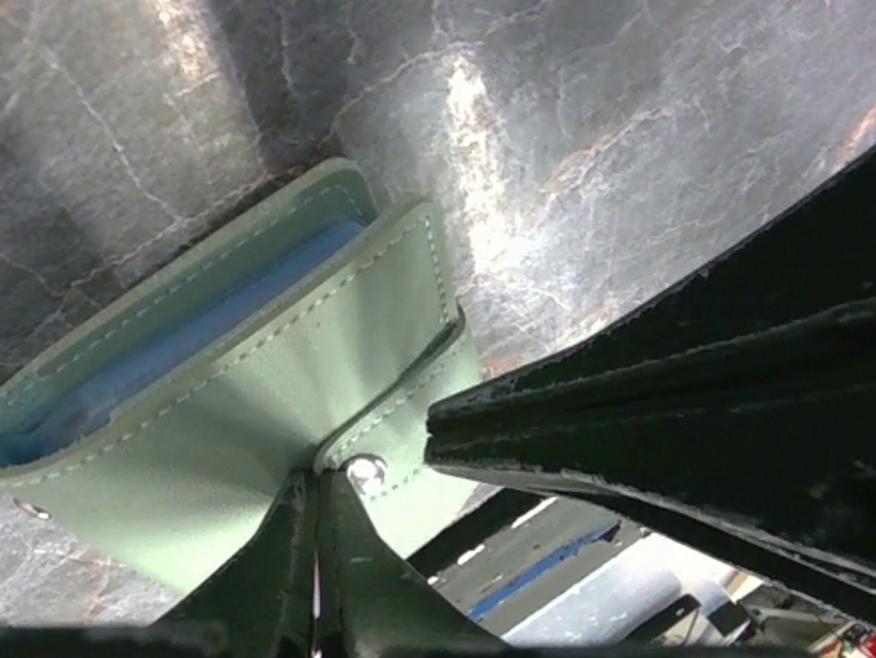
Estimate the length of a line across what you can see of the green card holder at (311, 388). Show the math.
Actual size ≈ 7.6 cm
Edge pixels: (88, 542), (455, 298)
Apparent size = sqrt((455 - 88)^2 + (542 - 298)^2) = 441 px
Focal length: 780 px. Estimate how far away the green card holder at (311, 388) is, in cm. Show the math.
Distance from the camera = focal length * actual size / apparent size = 780 * 7.6 / 441 = 13.4 cm
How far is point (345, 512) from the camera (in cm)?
11.9
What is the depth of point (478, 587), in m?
0.31
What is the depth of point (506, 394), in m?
0.12
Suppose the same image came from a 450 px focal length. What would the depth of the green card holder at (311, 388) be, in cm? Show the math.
Distance from the camera = focal length * actual size / apparent size = 450 * 7.6 / 441 = 7.8 cm
